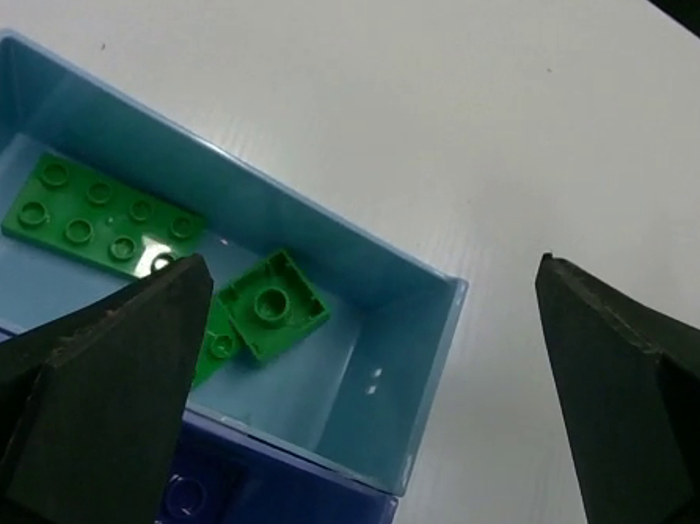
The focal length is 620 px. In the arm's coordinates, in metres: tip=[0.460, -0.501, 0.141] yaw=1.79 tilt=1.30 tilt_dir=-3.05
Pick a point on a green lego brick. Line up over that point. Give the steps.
Green lego brick: at (72, 211)
Spot straight below the gripper: (271, 340)
Offset right in the picture ≈ -0.076 m
Offset up in the picture ≈ 0.041 m
Picture right, in the arm's axes = (cos(yaw), sin(yaw)) = (cos(1.79), sin(1.79)) = (-0.217, 0.976)
Picture up, in the arm's axes = (-sin(yaw), cos(yaw)) = (-0.976, -0.217)
Move = offset right × picture right + offset up × picture up = -0.076 × (-0.217, 0.976) + 0.041 × (-0.976, -0.217) = (-0.024, -0.083) m
New position = tip + move = (0.460, -0.501) + (-0.024, -0.083) = (0.436, -0.584) m
Distance to move = √((-0.024)² + (-0.083)²) = 0.086 m
Lined up to begin with (within 0.02 m)? 0.086 ≥ 0.02, so no
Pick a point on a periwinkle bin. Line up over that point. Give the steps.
Periwinkle bin: at (341, 399)
Spot straight below the gripper: (271, 340)
Offset right in the picture ≈ 0.034 m
Offset up in the picture ≈ -0.020 m
Picture right, in the arm's axes = (cos(yaw), sin(yaw)) = (cos(1.79), sin(1.79)) = (-0.217, 0.976)
Picture up, in the arm's axes = (-sin(yaw), cos(yaw)) = (-0.976, -0.217)
Move = offset right × picture right + offset up × picture up = 0.034 × (-0.217, 0.976) + (-0.020) × (-0.976, -0.217) = (0.012, 0.038) m
New position = tip + move = (0.460, -0.501) + (0.012, 0.038) = (0.472, -0.463) m
Distance to move = √(0.012² + 0.038²) = 0.040 m
Lined up to begin with (within 0.02 m)? 0.040 ≥ 0.02, so no
